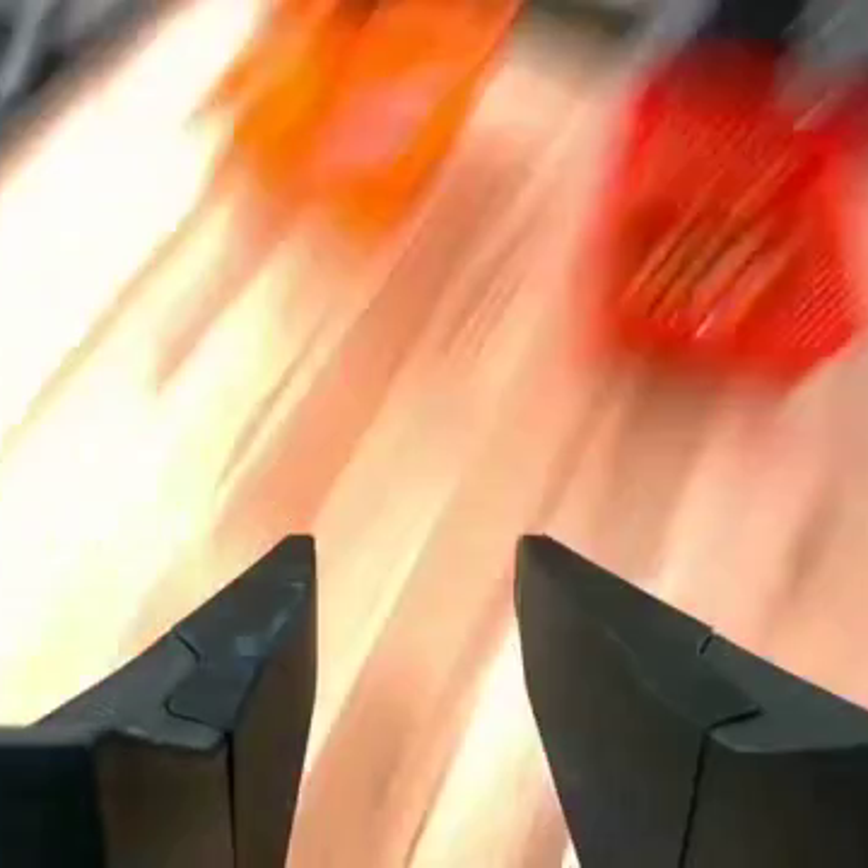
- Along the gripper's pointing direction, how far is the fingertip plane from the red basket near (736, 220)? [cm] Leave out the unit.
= 32.5
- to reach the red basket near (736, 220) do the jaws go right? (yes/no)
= Yes
